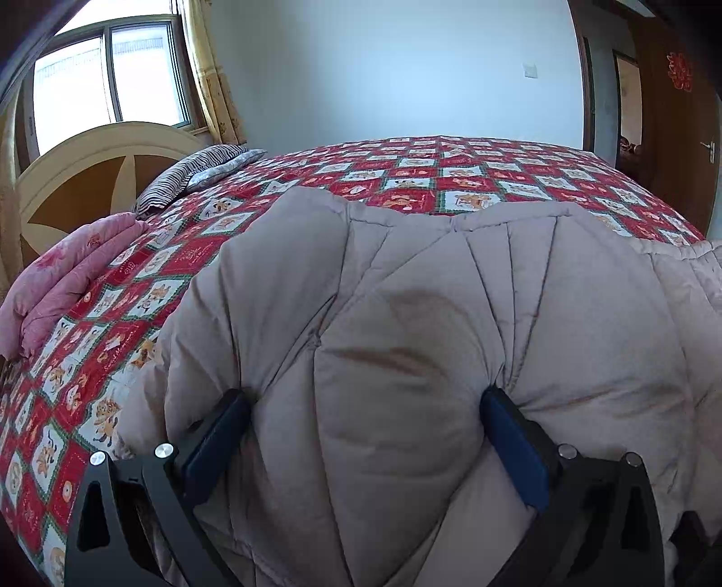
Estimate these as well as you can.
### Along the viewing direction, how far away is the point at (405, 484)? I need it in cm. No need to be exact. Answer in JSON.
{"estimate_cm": 8}

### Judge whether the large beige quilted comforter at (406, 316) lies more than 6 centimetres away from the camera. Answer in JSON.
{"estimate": true}

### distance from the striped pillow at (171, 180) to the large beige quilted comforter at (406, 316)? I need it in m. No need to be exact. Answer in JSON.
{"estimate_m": 1.20}

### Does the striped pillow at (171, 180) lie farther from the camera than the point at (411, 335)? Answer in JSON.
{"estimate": true}

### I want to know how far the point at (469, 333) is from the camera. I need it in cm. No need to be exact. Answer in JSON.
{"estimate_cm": 11}

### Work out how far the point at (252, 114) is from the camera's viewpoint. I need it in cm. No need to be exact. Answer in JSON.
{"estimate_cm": 165}

